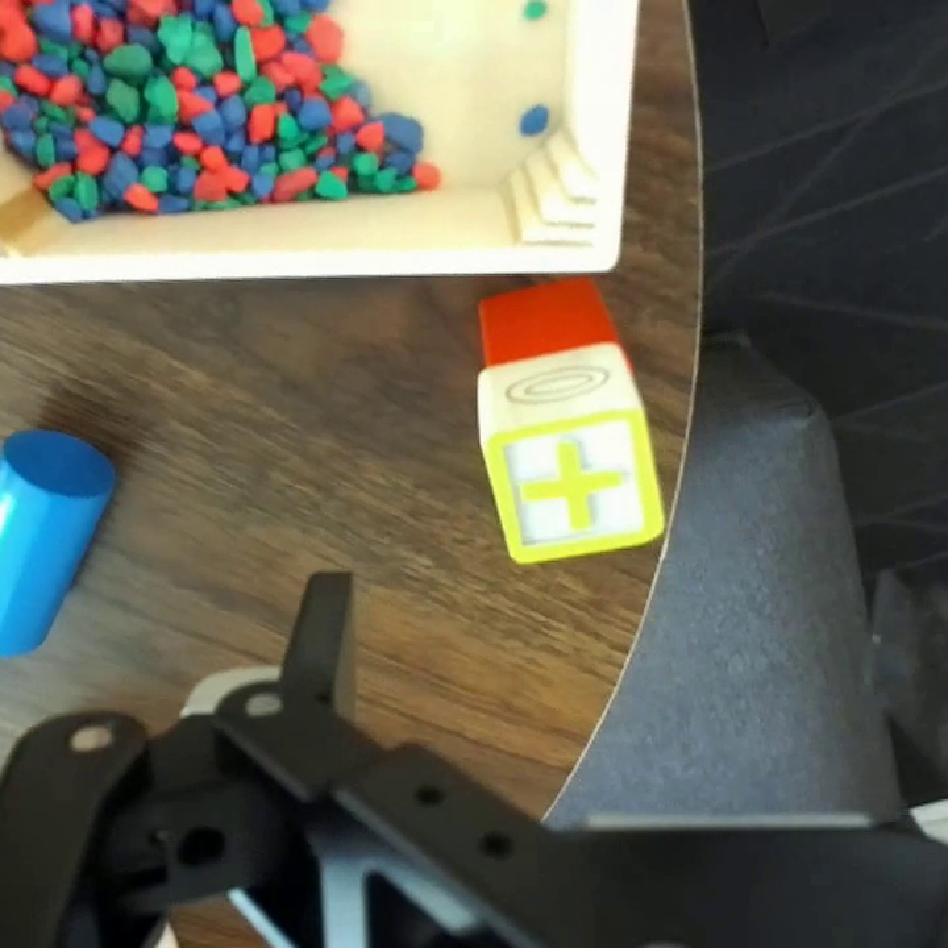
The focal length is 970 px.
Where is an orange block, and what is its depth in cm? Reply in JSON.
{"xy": [545, 321], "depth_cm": 22.7}
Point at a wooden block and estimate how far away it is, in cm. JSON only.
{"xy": [578, 474], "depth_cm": 19.0}
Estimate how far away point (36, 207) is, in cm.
20.4
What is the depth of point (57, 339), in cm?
25.9
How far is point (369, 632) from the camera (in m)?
0.305
